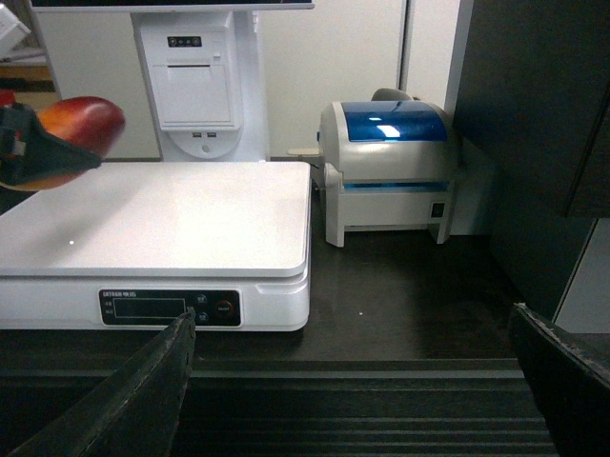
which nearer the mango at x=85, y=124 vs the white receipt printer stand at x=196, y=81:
The mango
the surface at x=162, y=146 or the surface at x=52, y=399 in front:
The surface at x=52, y=399
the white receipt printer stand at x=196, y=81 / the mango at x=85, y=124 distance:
26 centimeters
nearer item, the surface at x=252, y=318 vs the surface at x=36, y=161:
The surface at x=36, y=161
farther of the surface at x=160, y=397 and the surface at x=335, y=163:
The surface at x=335, y=163
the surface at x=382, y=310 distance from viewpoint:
43 centimeters
